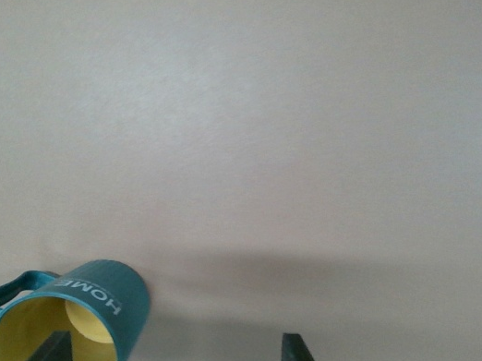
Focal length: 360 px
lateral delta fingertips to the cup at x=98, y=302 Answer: Left: 5.4 cm.
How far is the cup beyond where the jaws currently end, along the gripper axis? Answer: 5.6 cm.
